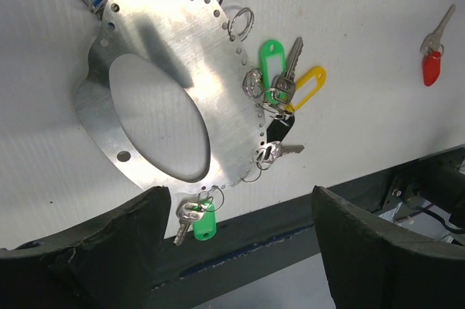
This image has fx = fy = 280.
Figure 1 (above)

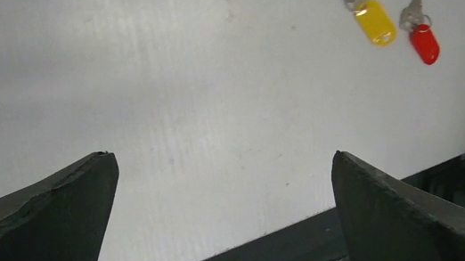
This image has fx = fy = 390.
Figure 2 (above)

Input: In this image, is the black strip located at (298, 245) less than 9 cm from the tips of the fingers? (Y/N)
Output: N
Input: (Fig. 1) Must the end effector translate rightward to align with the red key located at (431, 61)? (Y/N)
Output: Y
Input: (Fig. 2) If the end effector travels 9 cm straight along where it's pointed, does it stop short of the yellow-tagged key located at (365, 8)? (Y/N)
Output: Y
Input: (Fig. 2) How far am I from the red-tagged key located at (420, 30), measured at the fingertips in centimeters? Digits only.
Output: 25.9
